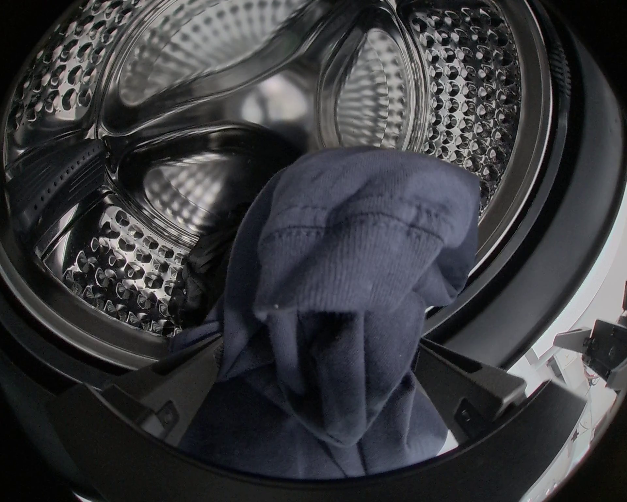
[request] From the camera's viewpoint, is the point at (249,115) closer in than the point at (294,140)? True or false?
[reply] True
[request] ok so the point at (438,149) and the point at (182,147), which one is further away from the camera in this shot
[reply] Given the point at (438,149) and the point at (182,147), the farther one from the lens is the point at (438,149).
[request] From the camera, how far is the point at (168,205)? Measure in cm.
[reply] In camera coordinates, the point at (168,205) has a depth of 20.7 cm.
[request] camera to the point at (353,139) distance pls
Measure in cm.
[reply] The camera is separated from the point at (353,139) by 21.3 cm.
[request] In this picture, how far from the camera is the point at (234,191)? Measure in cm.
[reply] The distance from the camera to the point at (234,191) comes out to 22.3 cm.
